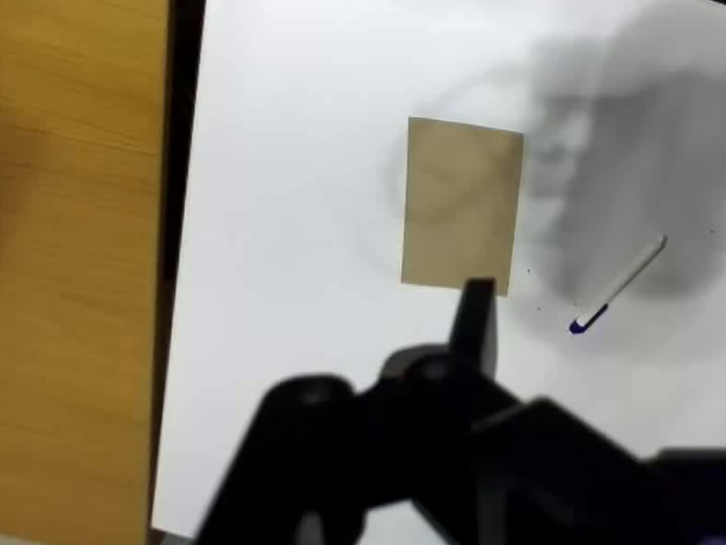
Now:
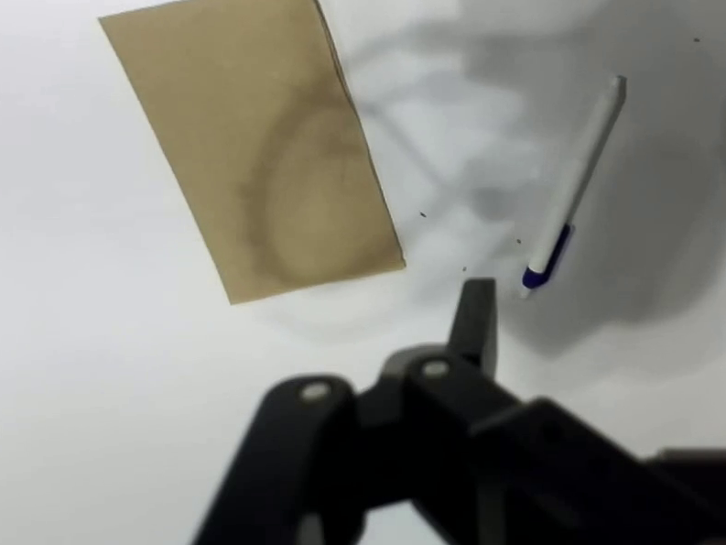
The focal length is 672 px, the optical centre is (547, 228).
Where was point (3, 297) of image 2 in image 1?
[280, 234]
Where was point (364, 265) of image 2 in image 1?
hidden
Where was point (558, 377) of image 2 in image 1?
[566, 392]
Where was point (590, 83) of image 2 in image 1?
[647, 234]
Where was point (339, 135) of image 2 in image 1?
[504, 214]
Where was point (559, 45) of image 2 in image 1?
[639, 209]
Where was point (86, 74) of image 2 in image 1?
[389, 140]
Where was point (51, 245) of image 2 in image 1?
[322, 216]
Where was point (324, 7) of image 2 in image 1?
[525, 150]
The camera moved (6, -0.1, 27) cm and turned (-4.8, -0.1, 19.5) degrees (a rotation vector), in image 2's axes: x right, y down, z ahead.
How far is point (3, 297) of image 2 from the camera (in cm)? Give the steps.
In image 1: (280, 234)
Lens distortion: small
Corrected for the turn = (280, 234) rotated by (4.8, 0.1, -19.5) degrees = (290, 267)
Disparity in x = 290 − 3 = 287 px
Pixels from centre = 290 − 547 = -257 px
Depth = (focal length × move right − pixels from centre × move ahead) / disparity = (672 × 6 − (-257) × 27) / 287 = (4032 − (-6939)) / 287 = 10971 / 287 = 38.2 cm
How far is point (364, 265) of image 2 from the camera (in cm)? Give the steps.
In image 1: hidden, so can't triangulate
Estimated depth ≈ 39.1 cm
